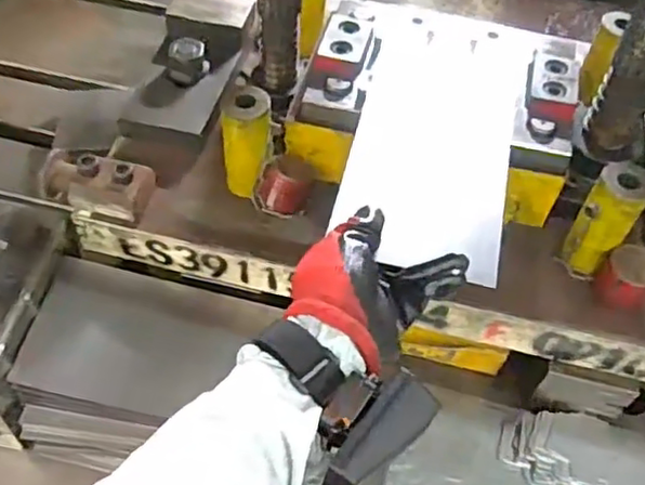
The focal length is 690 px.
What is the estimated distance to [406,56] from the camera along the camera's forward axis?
0.61 metres

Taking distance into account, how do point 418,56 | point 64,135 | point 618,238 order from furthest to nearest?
point 64,135 > point 418,56 > point 618,238

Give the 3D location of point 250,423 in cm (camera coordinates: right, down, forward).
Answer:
(-3.6, 9.2, 35.0)

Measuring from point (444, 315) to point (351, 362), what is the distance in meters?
0.21

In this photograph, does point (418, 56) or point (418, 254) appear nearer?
point (418, 254)

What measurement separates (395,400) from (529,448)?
0.30m

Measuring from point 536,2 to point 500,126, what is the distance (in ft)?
3.11

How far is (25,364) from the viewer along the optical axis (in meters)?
0.55

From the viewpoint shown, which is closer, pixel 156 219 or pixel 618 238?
pixel 618 238

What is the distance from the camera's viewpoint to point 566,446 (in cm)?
60.2

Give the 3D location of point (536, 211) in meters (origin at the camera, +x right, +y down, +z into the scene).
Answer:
(0.184, -0.027, 0.595)

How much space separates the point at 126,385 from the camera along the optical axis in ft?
1.94

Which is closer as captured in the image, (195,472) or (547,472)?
(195,472)

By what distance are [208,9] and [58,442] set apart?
44.0cm

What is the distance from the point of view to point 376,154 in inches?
21.29

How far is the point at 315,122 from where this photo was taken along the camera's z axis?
0.58m

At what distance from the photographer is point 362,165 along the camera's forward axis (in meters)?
0.53

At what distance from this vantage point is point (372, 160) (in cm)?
53.6

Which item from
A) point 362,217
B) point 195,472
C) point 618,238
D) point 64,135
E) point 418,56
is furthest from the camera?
point 64,135

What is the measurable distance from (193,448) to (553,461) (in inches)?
14.94

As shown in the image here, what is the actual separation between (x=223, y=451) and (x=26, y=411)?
0.983 ft

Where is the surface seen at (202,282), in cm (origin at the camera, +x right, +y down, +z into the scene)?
(-11.0, 3.6, 63.3)

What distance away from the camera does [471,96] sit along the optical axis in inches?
23.17
